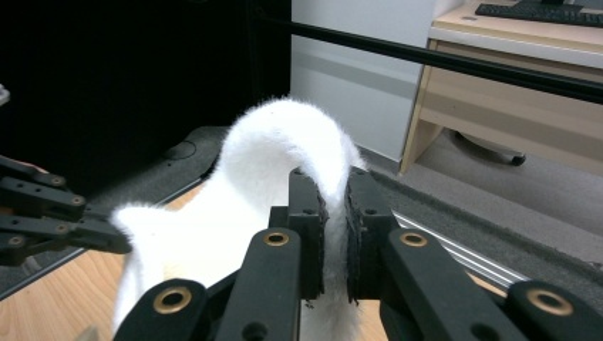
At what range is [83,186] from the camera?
1.38 m

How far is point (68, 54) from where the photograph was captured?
44.22 inches

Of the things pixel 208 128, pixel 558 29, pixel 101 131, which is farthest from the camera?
pixel 208 128

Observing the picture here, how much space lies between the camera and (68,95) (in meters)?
1.18

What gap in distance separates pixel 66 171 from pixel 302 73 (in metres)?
1.19

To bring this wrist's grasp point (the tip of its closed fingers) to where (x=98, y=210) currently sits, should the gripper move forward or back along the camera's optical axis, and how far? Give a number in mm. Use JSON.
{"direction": "forward", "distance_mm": 105}

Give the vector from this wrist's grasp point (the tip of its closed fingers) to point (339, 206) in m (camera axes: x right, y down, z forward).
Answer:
(0.003, 0.005, -0.017)

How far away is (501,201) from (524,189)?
0.543ft

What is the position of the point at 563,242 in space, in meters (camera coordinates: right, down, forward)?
(1.056, 0.290, 1.232)

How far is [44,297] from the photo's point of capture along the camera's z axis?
0.43 meters

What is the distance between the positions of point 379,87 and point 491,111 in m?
0.47

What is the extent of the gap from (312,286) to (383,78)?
4.674ft

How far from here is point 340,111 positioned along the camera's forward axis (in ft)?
5.37

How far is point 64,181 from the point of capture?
0.727ft

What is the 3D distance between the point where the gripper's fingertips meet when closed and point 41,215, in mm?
214

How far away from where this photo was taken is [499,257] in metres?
1.21

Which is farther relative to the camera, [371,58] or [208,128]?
[208,128]

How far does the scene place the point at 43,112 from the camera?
1.14 metres

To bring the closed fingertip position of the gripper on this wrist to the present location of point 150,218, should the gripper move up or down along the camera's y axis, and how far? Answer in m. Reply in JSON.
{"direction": "down", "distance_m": 0.028}

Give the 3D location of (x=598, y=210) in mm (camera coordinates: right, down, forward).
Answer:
(1318, 181, 1364)

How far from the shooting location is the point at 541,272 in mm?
1149

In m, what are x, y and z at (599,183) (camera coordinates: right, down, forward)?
(1.468, 0.068, 1.512)

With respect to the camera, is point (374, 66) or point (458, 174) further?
point (458, 174)

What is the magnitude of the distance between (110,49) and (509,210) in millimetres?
1823

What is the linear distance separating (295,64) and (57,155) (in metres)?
1.17

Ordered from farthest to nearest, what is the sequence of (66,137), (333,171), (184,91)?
(184,91), (66,137), (333,171)
